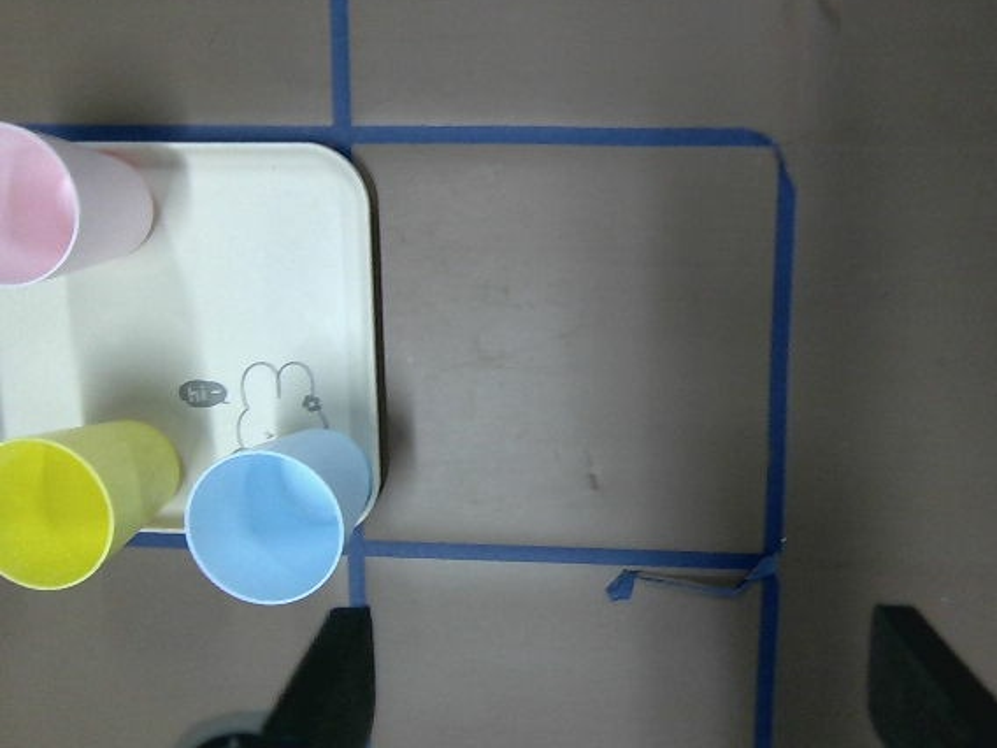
- Lateral offset, tool tip to the cup at 72,527 in cm?
- 28.0 centimetres to the left.
- How far does the cup at 72,527 lie from the point of view of this shot in cm?
- ~43.6 centimetres.
